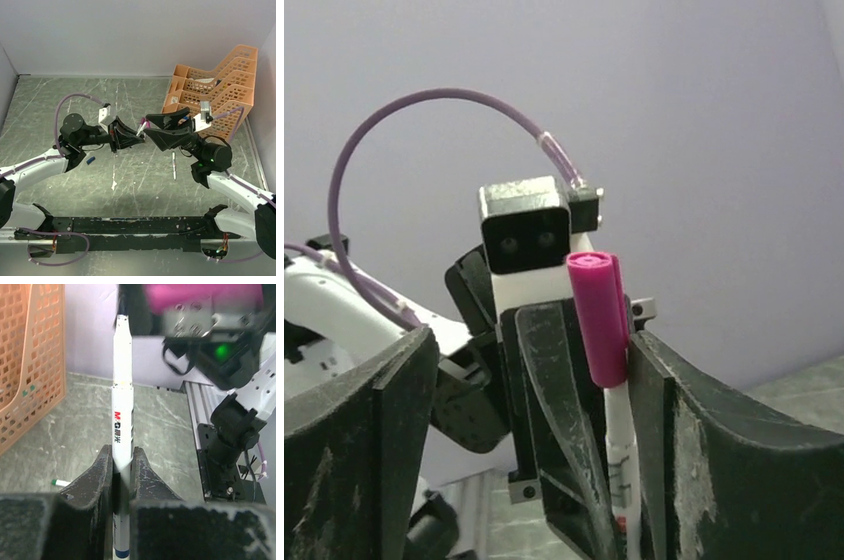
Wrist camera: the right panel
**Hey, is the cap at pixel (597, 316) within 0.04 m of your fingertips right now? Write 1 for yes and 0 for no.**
1

